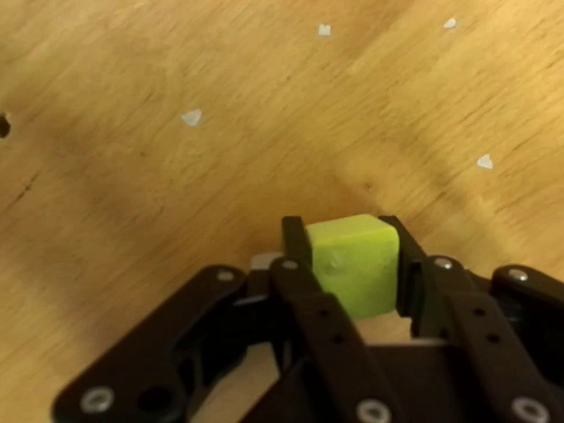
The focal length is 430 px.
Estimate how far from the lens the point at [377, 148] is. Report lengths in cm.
Its depth is about 19.1 cm.

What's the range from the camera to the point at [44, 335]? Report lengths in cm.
19.0 cm or so.

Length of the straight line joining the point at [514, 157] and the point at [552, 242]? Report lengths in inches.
Around 1.7 in.

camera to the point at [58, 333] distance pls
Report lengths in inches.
Its depth is about 7.5 in.

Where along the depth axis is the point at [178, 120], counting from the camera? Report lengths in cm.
Estimated at 18.3 cm.

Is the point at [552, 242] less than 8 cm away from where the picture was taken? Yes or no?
No.

